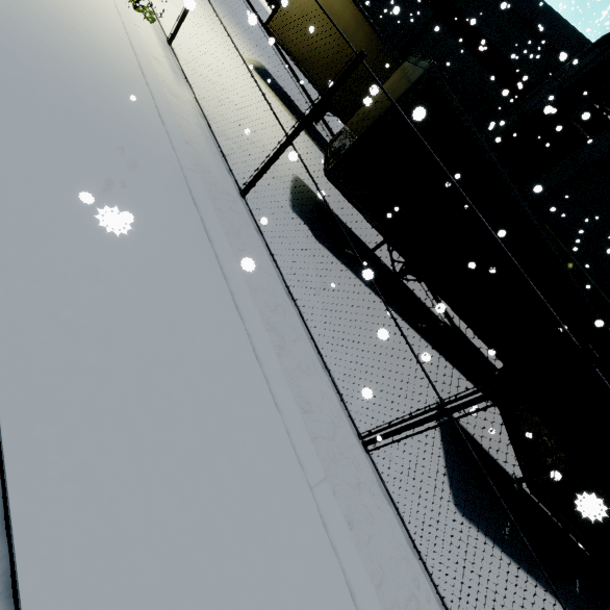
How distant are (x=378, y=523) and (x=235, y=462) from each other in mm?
2441

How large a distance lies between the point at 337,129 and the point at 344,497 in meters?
19.3

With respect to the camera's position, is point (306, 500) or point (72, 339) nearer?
point (72, 339)

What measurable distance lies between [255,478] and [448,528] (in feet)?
14.4

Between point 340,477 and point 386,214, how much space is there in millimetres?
5949

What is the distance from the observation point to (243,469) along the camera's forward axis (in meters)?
3.22

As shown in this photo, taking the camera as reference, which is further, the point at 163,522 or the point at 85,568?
the point at 163,522

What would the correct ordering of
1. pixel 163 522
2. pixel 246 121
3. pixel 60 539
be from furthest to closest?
pixel 246 121
pixel 163 522
pixel 60 539

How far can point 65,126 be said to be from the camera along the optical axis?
3967 mm

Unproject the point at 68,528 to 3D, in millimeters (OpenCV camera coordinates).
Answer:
(-1528, 1441, 2074)

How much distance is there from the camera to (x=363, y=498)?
445cm

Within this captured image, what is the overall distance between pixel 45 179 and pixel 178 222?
1.50 metres

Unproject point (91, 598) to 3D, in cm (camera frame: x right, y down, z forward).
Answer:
(-132, 181, 198)

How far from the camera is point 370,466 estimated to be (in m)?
4.91

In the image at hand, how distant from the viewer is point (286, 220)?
7585 mm

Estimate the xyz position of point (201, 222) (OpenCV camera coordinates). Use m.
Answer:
(-1.54, -1.22, 4.92)

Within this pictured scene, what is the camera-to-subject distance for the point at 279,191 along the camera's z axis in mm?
8198

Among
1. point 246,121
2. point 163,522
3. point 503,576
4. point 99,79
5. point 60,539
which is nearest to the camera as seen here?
point 60,539

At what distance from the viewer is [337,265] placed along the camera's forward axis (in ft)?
28.3

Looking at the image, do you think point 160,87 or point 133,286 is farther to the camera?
point 160,87

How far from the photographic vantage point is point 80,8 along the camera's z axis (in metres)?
5.76

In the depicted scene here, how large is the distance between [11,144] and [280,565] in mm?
4853

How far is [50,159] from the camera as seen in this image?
11.6ft
